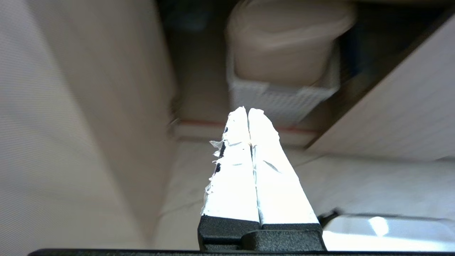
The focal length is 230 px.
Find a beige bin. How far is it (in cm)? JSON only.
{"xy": [283, 31], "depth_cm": 44.6}
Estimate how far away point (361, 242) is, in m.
0.437
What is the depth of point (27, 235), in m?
0.210
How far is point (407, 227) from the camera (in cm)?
44.7
